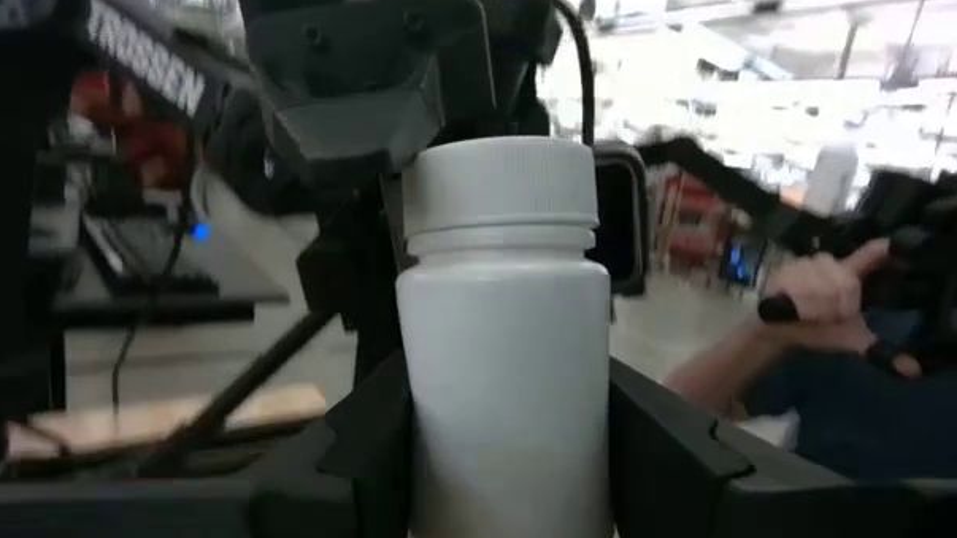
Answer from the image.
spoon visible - No.
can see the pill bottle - Yes.
